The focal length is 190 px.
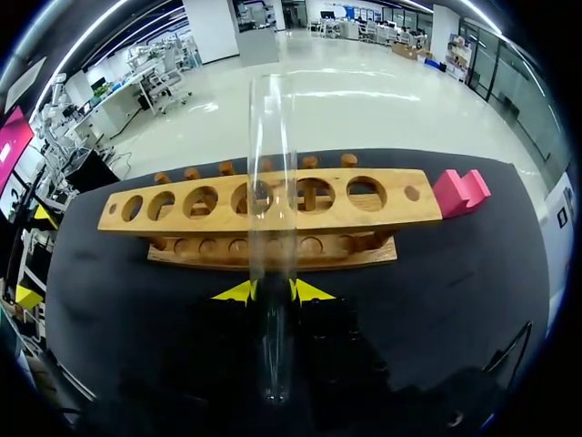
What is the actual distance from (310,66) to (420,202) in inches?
129.72

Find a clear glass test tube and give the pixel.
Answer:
(274,182)

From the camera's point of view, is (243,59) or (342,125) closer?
(342,125)

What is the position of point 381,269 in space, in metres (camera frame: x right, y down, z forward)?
(0.089, 0.050, 0.145)

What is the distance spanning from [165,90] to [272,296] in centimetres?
311.5

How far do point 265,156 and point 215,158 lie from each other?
4.924 feet

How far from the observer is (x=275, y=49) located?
2450mm

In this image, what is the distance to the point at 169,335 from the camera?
13.2 cm

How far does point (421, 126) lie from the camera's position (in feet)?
4.871

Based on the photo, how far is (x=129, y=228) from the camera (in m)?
0.098

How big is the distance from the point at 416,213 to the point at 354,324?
63mm

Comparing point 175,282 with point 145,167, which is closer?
point 175,282

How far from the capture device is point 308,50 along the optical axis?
2.966 meters

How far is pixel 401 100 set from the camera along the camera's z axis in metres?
1.760

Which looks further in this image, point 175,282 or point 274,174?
point 175,282

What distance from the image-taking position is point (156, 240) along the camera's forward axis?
157mm

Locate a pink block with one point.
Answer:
(459, 191)

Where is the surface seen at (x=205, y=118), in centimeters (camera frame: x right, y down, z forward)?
(-80.4, -102.6, 183.2)

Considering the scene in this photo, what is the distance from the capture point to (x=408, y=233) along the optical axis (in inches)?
6.22

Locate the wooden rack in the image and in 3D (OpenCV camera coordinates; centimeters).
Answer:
(405, 214), at (6.3, 0.1, 8.2)
